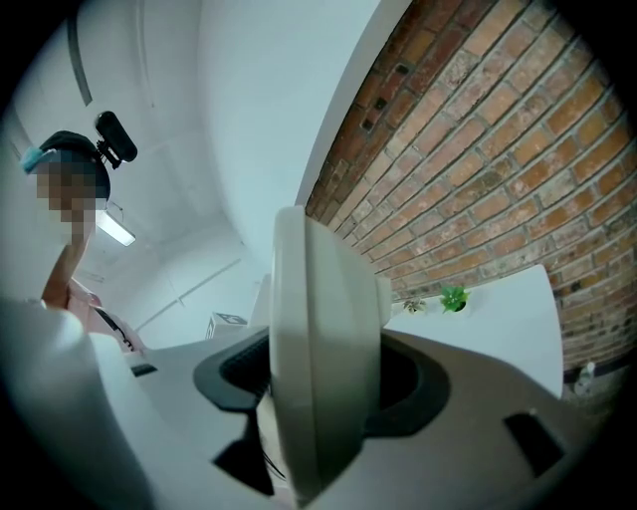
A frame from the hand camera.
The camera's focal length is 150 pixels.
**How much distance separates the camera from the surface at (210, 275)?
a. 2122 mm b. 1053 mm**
a

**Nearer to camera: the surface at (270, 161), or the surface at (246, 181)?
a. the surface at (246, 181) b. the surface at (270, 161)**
b

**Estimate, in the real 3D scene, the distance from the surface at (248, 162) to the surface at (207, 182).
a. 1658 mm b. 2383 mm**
a

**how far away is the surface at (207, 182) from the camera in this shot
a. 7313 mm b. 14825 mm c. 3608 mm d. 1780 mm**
d

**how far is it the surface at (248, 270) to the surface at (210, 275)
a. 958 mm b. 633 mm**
b

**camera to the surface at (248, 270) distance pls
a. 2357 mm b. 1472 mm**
a

